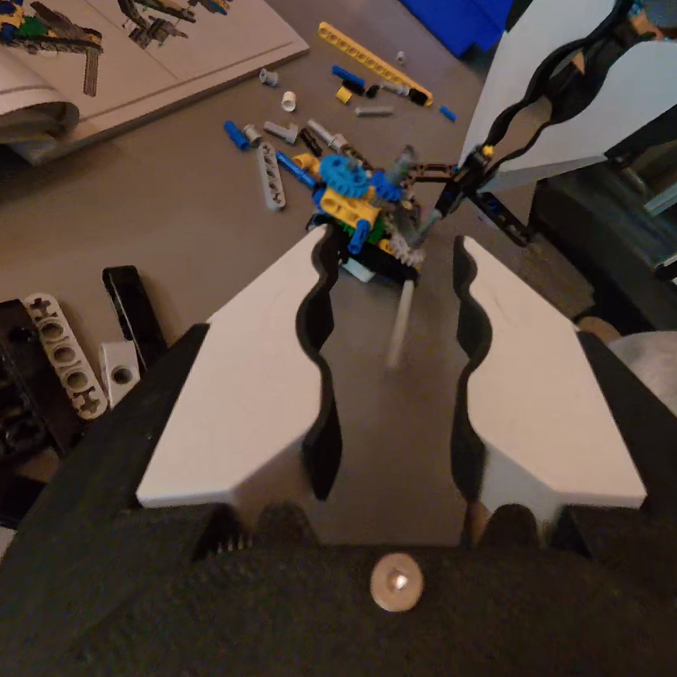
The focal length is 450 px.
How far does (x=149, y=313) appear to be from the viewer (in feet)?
0.487

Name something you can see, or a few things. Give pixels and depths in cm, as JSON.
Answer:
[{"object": "partly built lego model", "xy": [362, 201], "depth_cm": 17.5}, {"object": "open instruction booklet", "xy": [46, 23], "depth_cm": 17.9}, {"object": "long yellow beam", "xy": [373, 63], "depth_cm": 31.0}, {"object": "grey axle", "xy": [399, 322], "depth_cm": 19.7}]

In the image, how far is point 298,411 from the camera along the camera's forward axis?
79 mm

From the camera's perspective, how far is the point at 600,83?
0.138m

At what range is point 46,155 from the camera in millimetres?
157

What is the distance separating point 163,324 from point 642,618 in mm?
145

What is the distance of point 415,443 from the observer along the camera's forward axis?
0.616 feet

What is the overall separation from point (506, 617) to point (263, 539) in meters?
0.032

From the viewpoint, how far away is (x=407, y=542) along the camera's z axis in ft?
0.552

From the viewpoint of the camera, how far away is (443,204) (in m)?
0.194

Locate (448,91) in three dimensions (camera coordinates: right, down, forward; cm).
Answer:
(10.2, -22.9, 37.3)

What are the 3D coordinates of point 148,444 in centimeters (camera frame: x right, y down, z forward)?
(-2.8, 1.5, 7.8)

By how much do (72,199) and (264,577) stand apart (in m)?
0.150

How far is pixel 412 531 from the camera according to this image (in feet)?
0.560

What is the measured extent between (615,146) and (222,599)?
0.174 metres
